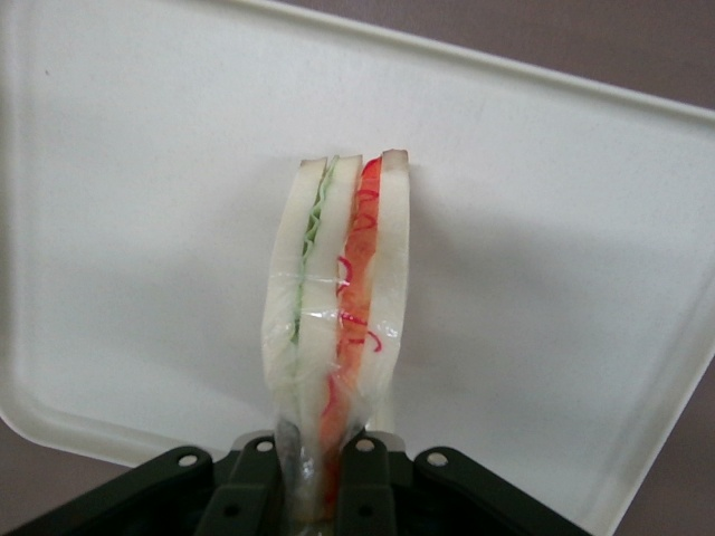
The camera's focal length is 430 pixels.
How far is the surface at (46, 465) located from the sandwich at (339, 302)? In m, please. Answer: That's roughly 0.276 m.
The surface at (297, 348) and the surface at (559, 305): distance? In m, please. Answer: My estimate is 0.154 m.
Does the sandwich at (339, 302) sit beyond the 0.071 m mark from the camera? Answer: yes
